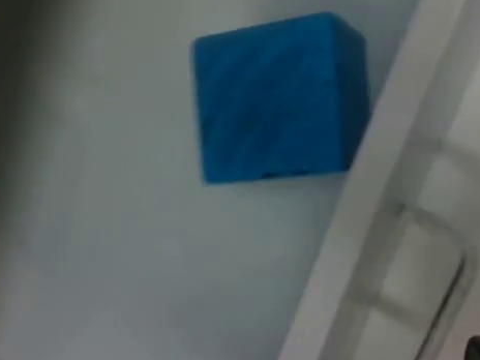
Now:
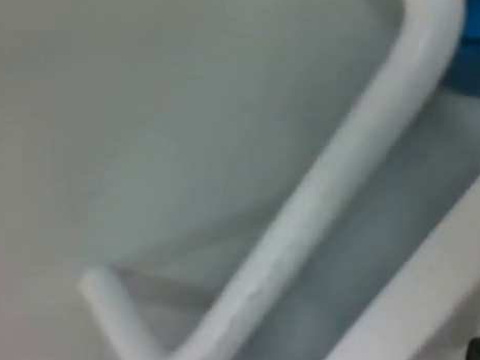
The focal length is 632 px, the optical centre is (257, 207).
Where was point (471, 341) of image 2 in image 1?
on the gripper
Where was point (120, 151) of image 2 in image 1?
out of view
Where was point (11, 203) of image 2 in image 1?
out of view
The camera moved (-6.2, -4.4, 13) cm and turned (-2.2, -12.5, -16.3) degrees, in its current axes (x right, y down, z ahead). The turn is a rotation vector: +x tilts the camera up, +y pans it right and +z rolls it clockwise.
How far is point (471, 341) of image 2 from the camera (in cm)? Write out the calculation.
Same point in image 1: it moves with the camera, so can't triangulate
Depth ≈ 11.5 cm
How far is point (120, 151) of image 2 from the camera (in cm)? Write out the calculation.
Same point in image 1: out of view, so can't triangulate
Depth ≈ 9.0 cm
